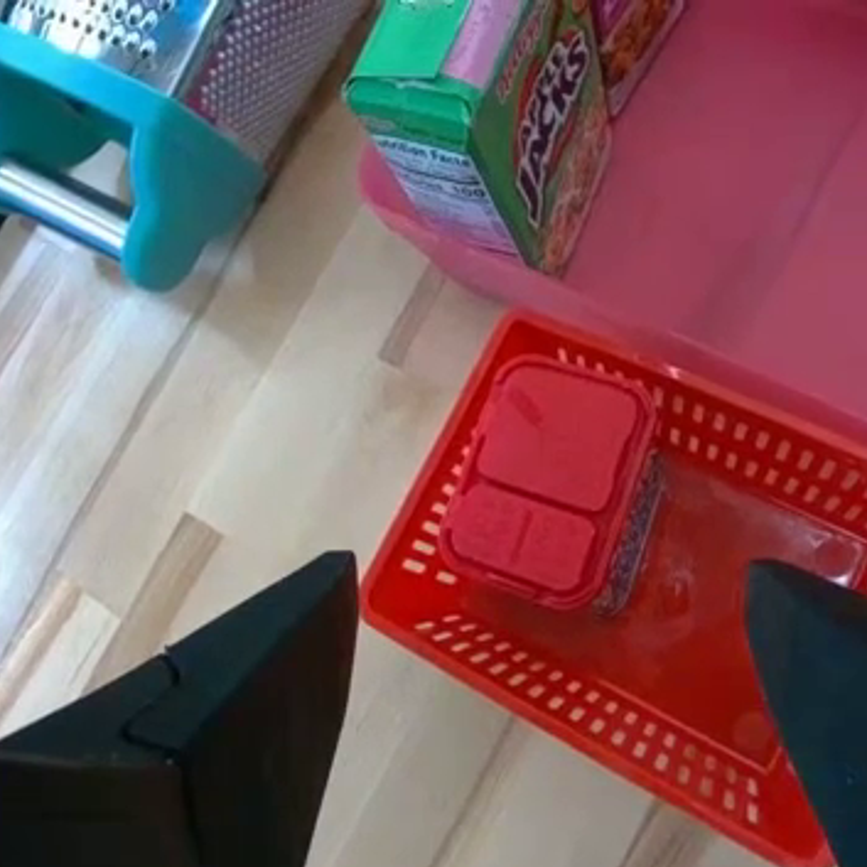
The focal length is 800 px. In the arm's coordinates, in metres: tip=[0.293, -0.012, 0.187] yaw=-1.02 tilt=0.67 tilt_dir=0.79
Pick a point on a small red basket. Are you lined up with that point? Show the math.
Small red basket: pixel (634, 684)
Spot straight below the gripper: (607, 657)
Error right in the image: about 0.010 m
Error up in the image: about -0.009 m
Image right, in the arm's axes = (cos(yaw), sin(yaw)) = (cos(-1.02), sin(-1.02)) = (0.523, -0.852)
Image up, in the arm's axes = (-sin(yaw), cos(yaw)) = (0.852, 0.523)
Move = error right * image right + error up * image up = 0.010 * (0.523, -0.852) + (-0.009) * (0.852, 0.523) = (-0.002, -0.013) m
Target = tip + move = (0.293, -0.012) + (-0.002, -0.013) = (0.291, -0.025) m
Length of the move = sqrt((-0.002)^2 + (-0.013)^2) = 0.013 m
Lined up (within 0.02 m)? 0.013 < 0.02, so yes
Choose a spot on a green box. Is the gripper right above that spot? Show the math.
Green box: pixel (477, 89)
Spot straight below the gripper: (607, 657)
Error right in the image: about -0.022 m
Error up in the image: about 0.137 m
Image right, in the arm's axes = (cos(yaw), sin(yaw)) = (cos(-1.02), sin(-1.02)) = (0.523, -0.852)
Image up, in the arm's axes = (-sin(yaw), cos(yaw)) = (0.852, 0.523)
Move = error right * image right + error up * image up = -0.022 * (0.523, -0.852) + 0.137 * (0.852, 0.523) = (0.105, 0.090) m
Target = tip + move = (0.293, -0.012) + (0.105, 0.090) = (0.398, 0.078) m
Length of the move = sqrt(0.105^2 + 0.090^2) = 0.138 m
Lined up (within 0.02 m)? 0.138 >= 0.02, so no
